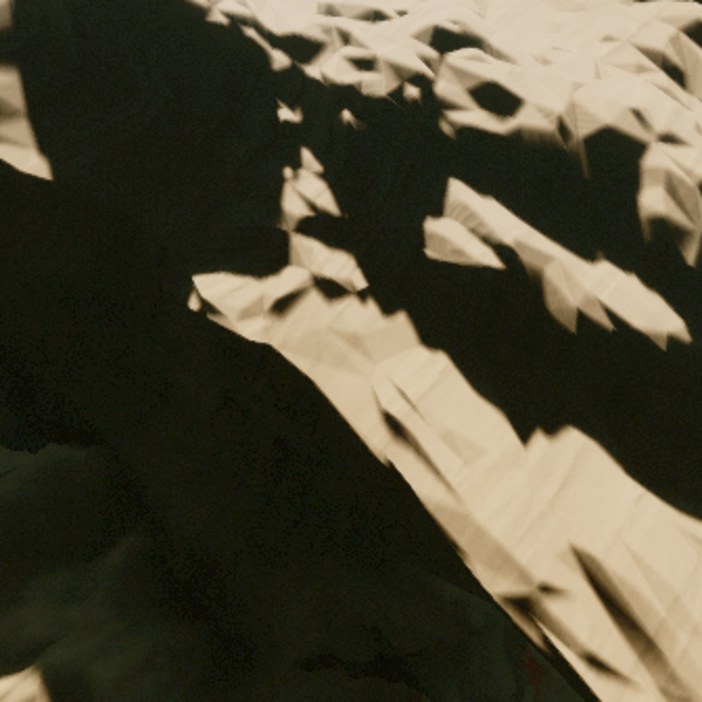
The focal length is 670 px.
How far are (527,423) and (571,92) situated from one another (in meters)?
7.01

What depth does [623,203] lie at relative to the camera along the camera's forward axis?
13009 millimetres

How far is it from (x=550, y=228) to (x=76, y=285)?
10562mm

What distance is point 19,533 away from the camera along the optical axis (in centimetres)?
1592

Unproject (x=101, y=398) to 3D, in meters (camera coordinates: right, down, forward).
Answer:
(-6.12, 1.26, 18.08)

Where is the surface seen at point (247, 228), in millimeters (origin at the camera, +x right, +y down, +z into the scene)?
(-2151, -2664, 15594)

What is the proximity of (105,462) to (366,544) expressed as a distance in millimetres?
6931

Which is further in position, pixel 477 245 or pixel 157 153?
pixel 157 153

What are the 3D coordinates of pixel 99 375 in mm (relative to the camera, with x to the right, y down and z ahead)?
(-6171, 676, 18128)

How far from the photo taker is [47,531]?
16.2 metres

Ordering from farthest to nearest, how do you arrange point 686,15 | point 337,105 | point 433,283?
point 686,15 → point 337,105 → point 433,283

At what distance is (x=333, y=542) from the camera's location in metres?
15.6

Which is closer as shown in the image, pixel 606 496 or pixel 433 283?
pixel 606 496

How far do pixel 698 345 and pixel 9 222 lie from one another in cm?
1529

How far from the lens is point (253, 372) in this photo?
48.9 feet

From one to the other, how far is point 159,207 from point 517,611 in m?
11.6

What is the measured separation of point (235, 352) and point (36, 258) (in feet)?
16.4

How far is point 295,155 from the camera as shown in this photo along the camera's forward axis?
53.3 feet

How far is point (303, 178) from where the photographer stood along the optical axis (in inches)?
623

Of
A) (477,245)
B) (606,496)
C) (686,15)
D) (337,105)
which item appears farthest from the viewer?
(686,15)

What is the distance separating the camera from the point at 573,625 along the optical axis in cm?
1004

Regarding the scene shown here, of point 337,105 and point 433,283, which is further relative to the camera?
point 337,105

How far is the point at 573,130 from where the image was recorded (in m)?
13.4
